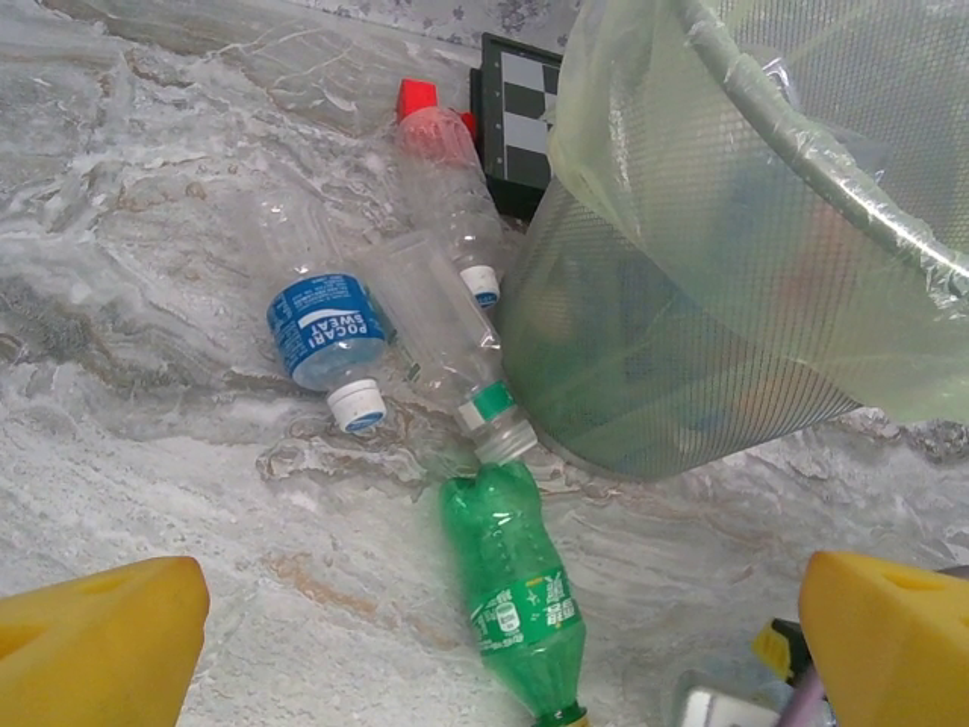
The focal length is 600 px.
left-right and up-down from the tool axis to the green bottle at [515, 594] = Right: 0.9 centimetres; down: 17.6 centimetres.
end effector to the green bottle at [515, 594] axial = 16.5 centimetres.
